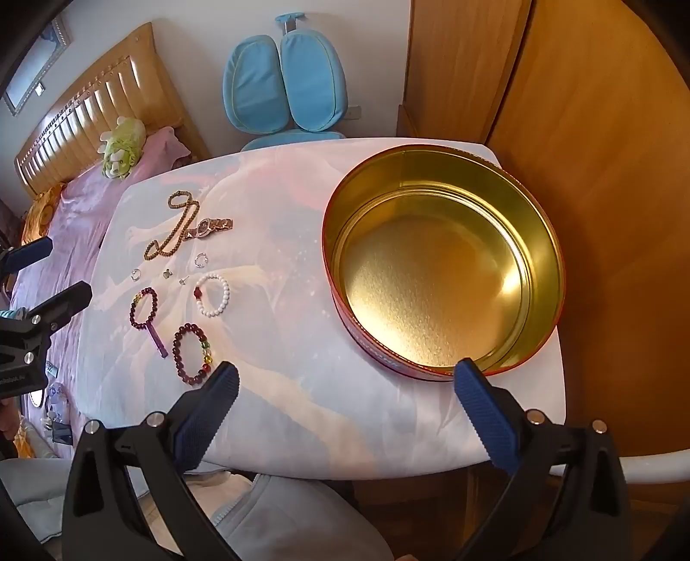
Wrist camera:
<question>I'd like the distance from the camera to the tin near (439, 263).</question>
<answer>30.9cm</answer>
<question>distance from the tin near (439, 263) to point (300, 431)?</question>
<answer>25.2cm</answer>
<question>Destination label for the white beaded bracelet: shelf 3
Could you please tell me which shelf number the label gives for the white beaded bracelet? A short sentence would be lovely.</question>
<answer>The label gives shelf 3.</answer>
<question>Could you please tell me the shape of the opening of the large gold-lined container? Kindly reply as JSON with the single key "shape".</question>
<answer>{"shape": "round"}</answer>
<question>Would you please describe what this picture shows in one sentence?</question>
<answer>An open, empty gold-lined tin sits on a pale cloth-covered table beside bracelets and other jewellery, with a bed and a blue chair in the background and gripper jaws in the foreground.</answer>
<question>Between point (300, 431) and point (236, 207), which is at greater depth?</question>
<answer>Point (236, 207)</answer>
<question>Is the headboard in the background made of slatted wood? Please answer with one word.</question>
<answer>Yes</answer>
